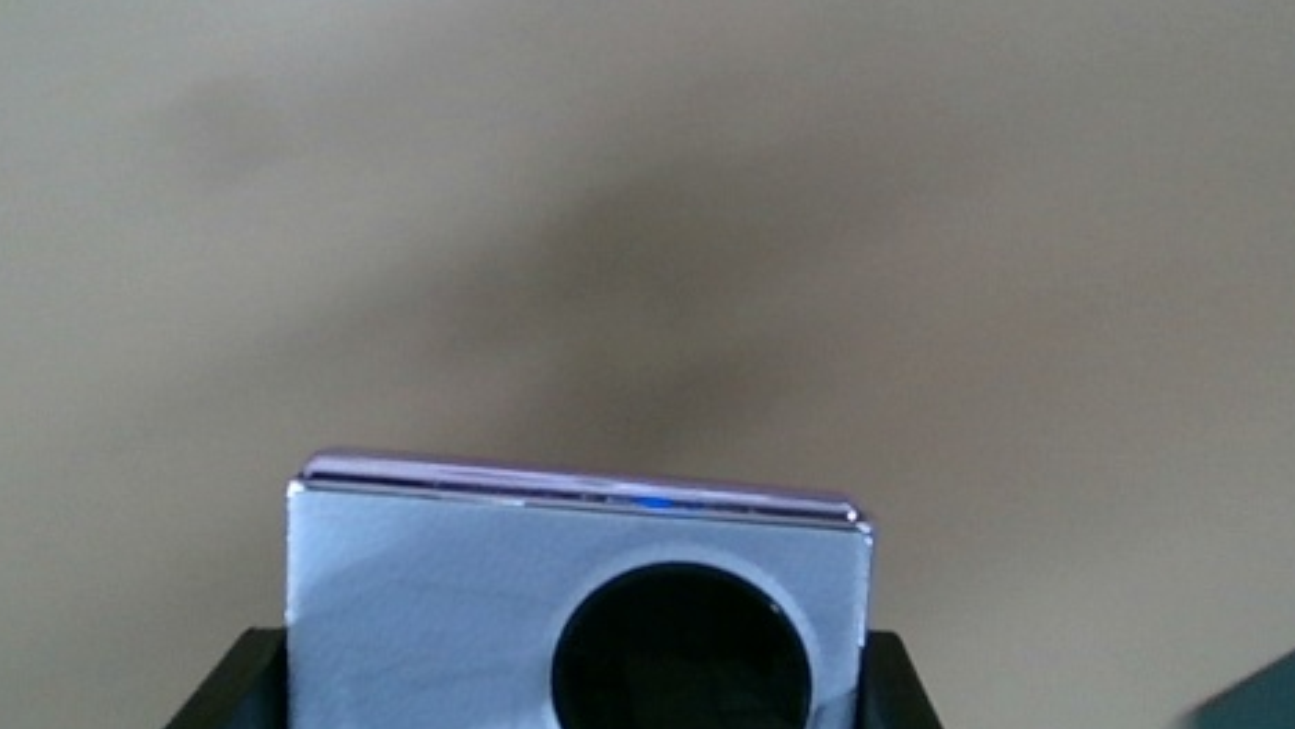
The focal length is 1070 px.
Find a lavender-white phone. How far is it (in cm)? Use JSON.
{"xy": [575, 680], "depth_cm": 13.2}
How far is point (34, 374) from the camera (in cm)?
33.7
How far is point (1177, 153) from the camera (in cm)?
34.2
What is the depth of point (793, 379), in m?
0.357
